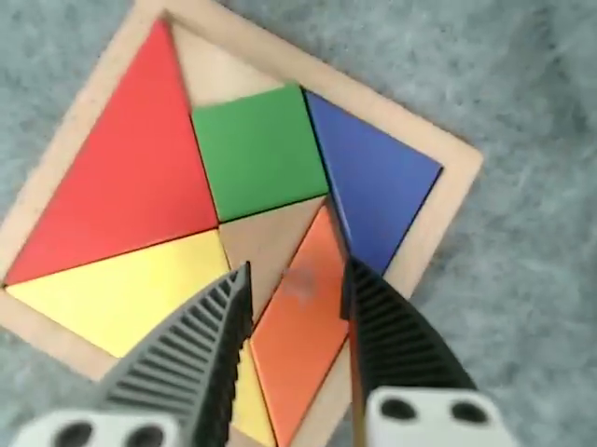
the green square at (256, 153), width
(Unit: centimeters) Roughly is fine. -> Approx. 4 centimeters
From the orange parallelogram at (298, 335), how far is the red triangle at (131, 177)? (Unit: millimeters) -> Approx. 72 millimeters
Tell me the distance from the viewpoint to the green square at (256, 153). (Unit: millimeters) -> Approx. 132 millimeters
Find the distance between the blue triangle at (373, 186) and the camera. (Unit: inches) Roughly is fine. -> Approx. 5 inches
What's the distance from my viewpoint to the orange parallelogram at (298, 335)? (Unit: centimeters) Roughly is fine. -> Approx. 13 centimeters
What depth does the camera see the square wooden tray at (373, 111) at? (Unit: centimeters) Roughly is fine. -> Approx. 13 centimeters
